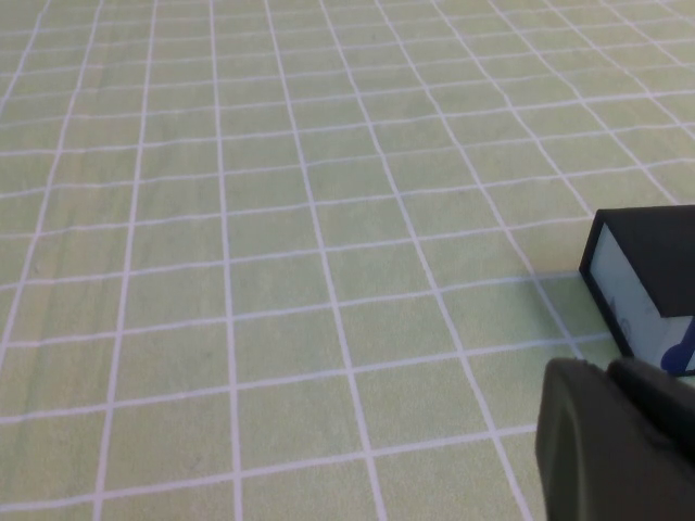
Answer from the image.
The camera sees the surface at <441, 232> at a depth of 33 centimetres.
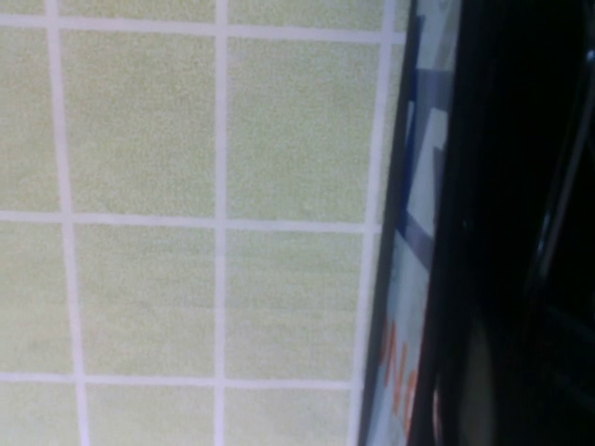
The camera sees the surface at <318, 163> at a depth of 15 centimetres.
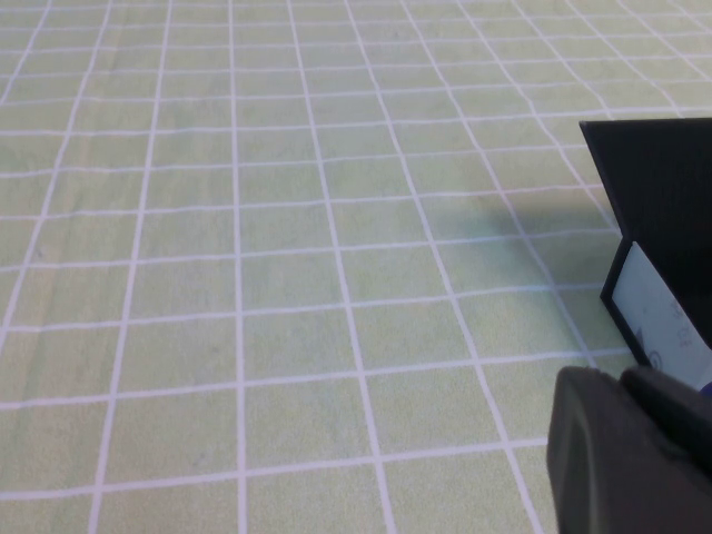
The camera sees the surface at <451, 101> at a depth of 42 centimetres.
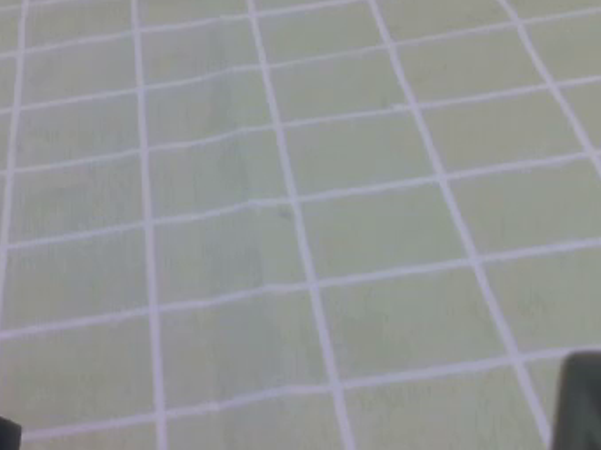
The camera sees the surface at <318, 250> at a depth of 34 centimetres.
